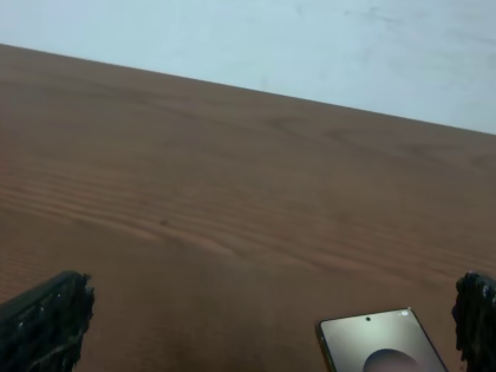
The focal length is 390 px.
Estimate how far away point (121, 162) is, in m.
0.408
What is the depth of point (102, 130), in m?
0.454
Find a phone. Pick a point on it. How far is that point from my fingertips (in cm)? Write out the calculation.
Where the fingertips would meet: pixel (273, 295), depth ≈ 9.5 cm
Phone: pixel (372, 343), depth ≈ 26.0 cm
Ahead = object depth - fingertip depth = 26.0 - 9.5 = 16.5 cm
Right of the fingertips ≈ 6.6 cm
Down from the fingertips ≈ 9.1 cm
Total distance = √(ahead² + right² + down²) = √(16.5² + 6.6² + 9.1²) = 20.0 cm
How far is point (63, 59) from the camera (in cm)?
61.2
